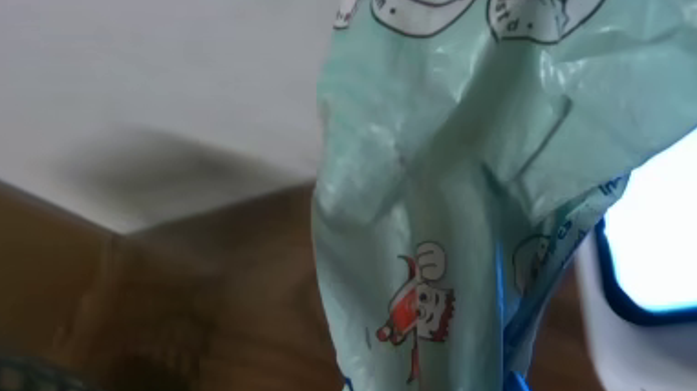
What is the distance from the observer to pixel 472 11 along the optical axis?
79 mm

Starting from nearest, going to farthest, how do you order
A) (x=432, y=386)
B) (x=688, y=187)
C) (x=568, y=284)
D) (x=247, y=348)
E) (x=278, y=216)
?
(x=432, y=386) → (x=688, y=187) → (x=568, y=284) → (x=247, y=348) → (x=278, y=216)

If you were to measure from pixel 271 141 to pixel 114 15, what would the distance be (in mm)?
133

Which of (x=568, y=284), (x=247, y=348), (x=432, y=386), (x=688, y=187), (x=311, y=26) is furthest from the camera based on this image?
(x=247, y=348)

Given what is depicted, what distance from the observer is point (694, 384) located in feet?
0.473

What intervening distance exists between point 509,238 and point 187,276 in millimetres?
554

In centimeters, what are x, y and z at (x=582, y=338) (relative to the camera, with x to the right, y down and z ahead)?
(10.1, 6.2, 24.2)

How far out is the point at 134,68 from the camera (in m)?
0.420

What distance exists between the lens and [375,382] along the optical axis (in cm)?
7.5

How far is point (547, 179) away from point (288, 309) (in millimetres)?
368

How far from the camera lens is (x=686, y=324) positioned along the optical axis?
5.85 inches

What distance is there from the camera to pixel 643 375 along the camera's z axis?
0.155 m

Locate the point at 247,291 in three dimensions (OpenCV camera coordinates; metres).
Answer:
(-0.079, 0.078, 0.492)

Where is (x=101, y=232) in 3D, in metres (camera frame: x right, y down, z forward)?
(-0.312, 0.049, 0.808)

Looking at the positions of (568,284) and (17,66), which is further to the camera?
(17,66)

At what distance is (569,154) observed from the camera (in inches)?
3.14

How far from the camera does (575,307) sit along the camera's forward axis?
25.2 cm

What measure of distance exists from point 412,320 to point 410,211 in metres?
0.014

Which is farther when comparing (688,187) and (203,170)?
(203,170)

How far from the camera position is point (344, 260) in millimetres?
79

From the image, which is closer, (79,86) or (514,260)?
(514,260)

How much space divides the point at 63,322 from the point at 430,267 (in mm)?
805

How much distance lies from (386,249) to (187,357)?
1.568 feet
